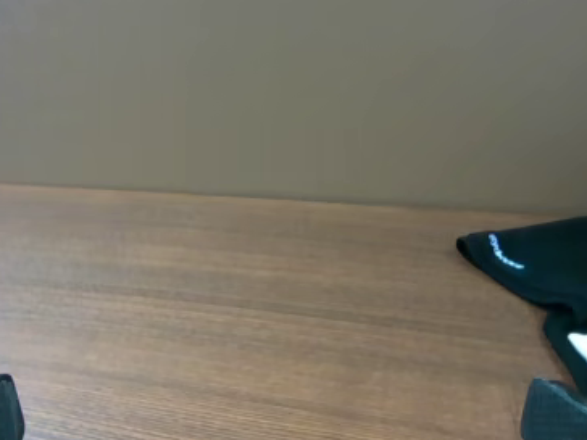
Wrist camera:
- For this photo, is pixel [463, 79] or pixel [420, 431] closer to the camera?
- Pretty sure it's pixel [420, 431].
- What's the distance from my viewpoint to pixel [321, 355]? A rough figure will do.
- Pixel [321, 355] sits about 392 millimetres away.
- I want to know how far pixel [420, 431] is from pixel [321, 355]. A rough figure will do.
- It's about 92 millimetres.
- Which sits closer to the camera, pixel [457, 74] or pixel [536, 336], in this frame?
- Should be pixel [536, 336].
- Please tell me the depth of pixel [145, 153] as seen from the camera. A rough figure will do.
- Estimated at 664 millimetres.
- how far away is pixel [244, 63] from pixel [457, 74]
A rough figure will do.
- They're about 230 millimetres apart.
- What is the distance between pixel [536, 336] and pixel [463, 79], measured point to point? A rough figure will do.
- Around 274 millimetres.
